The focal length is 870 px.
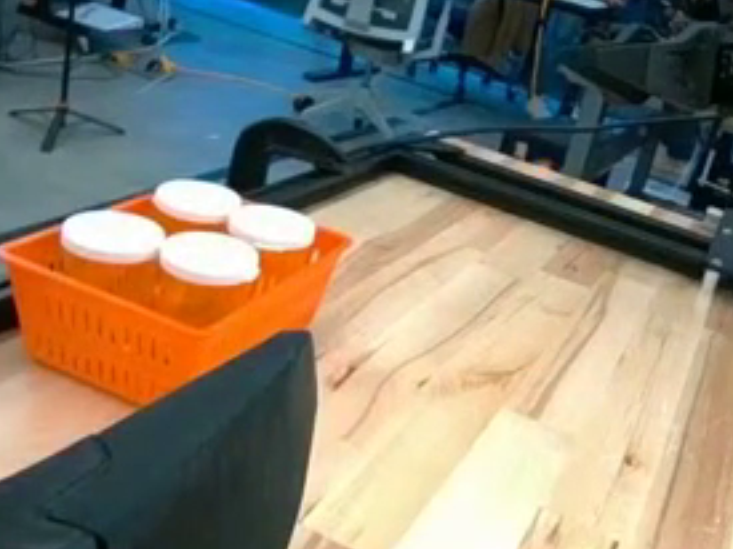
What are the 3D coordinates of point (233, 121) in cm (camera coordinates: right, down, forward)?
(-54.3, -64.1, 366.6)

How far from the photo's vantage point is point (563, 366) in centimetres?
53.2

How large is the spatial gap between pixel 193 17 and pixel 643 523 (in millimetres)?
4928

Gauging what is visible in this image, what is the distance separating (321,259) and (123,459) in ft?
1.286

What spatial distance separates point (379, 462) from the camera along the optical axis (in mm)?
412

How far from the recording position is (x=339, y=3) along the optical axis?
3539 millimetres

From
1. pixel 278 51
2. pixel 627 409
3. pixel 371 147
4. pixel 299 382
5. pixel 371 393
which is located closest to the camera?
pixel 299 382

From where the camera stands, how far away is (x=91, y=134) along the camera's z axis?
3.178 m

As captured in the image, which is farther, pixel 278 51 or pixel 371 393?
pixel 278 51

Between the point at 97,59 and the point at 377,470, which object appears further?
the point at 97,59

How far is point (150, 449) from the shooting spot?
0.077m

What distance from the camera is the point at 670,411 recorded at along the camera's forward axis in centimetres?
50.3

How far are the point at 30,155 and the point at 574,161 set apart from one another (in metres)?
1.800

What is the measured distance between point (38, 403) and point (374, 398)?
0.521ft

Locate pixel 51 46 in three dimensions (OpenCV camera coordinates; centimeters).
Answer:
(-133.9, -98.7, 385.8)

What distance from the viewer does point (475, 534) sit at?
14.80 inches

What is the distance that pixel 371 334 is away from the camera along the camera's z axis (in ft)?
1.717

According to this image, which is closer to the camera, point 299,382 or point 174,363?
point 299,382

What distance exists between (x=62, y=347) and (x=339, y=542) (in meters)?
0.161

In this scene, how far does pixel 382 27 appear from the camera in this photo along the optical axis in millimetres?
3488

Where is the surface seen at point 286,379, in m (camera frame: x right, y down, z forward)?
(-0.008, 0.011, 0.096)

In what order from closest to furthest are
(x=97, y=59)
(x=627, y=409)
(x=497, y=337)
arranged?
(x=627, y=409) < (x=497, y=337) < (x=97, y=59)

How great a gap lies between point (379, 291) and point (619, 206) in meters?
0.329
